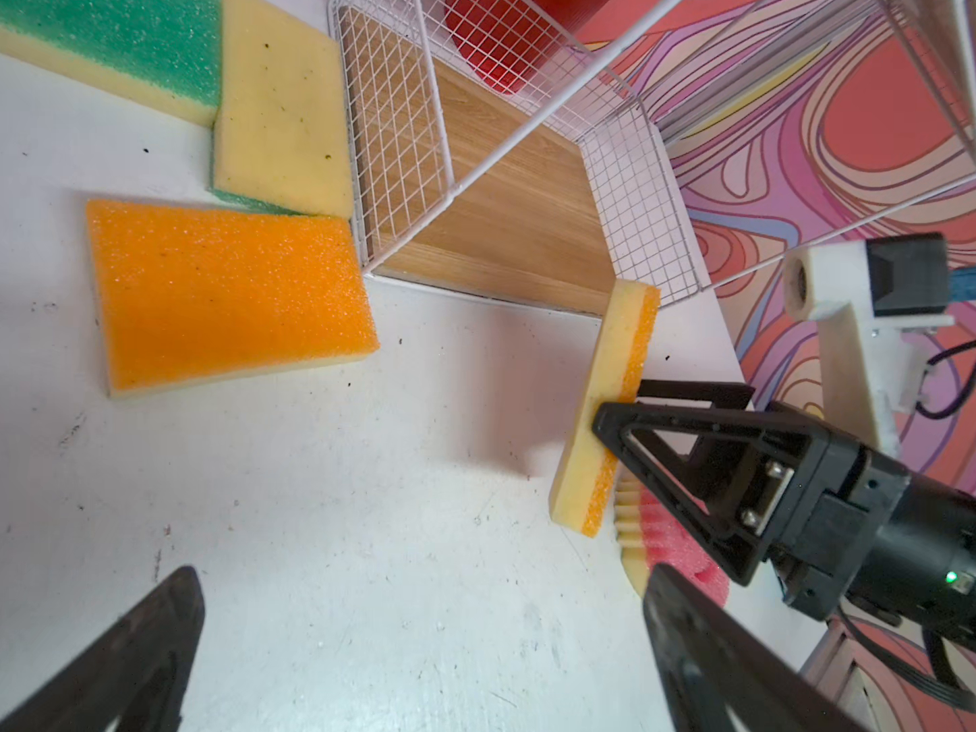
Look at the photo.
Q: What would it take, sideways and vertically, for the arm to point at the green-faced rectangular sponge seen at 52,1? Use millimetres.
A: 147 mm to the left and 119 mm up.
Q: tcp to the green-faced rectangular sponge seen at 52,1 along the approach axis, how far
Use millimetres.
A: 160 mm.
